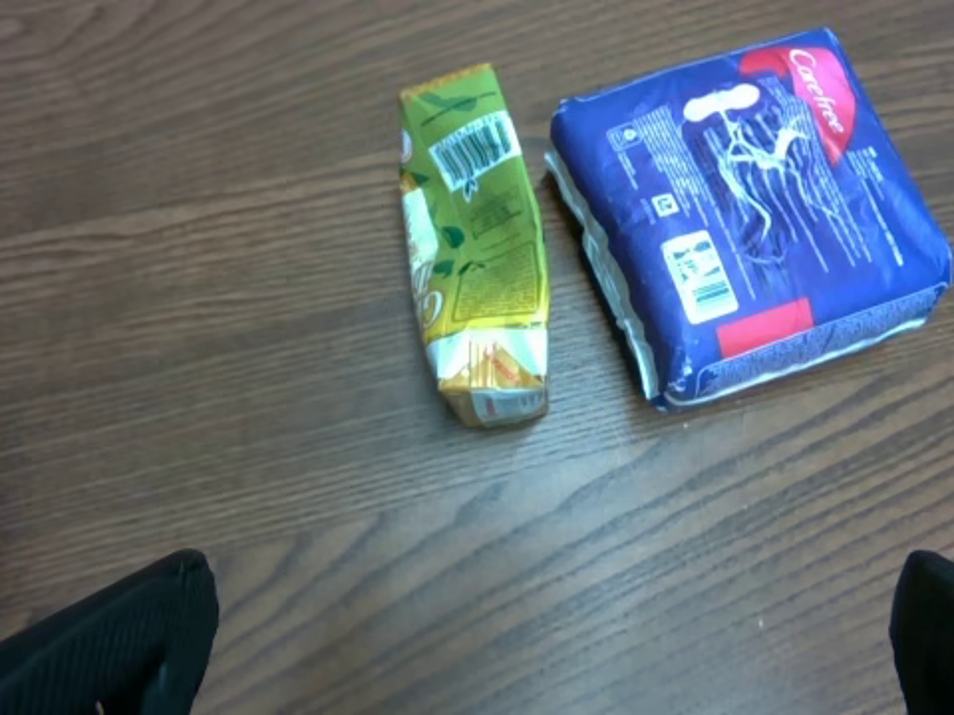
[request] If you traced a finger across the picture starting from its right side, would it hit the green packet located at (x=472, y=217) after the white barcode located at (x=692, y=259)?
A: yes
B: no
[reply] A: yes
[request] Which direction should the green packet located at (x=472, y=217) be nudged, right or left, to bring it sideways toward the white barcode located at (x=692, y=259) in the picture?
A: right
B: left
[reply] A: right
